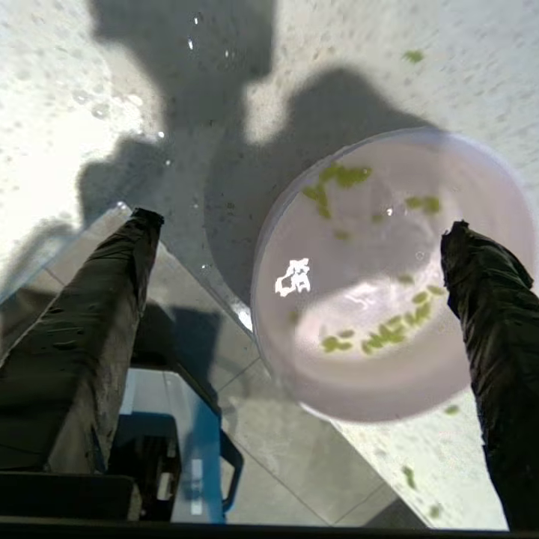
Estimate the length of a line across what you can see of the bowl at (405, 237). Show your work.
True size ≈ 13.2 cm
Edges: (304, 405), (466, 139)
Size in the image = √((466 - 304)² + (405 - 139)²) = 311 px
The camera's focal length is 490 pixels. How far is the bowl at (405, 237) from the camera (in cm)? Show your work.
Depth = focal length × true size / size in the image = 490 × 13.2 / 311 = 20.8 cm
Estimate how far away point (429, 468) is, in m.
0.301
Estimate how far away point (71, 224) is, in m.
0.200
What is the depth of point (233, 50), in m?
0.196
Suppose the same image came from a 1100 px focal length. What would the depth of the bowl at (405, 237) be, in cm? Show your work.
Depth = focal length × true size / size in the image = 1100 × 13.2 / 311 = 46.7 cm
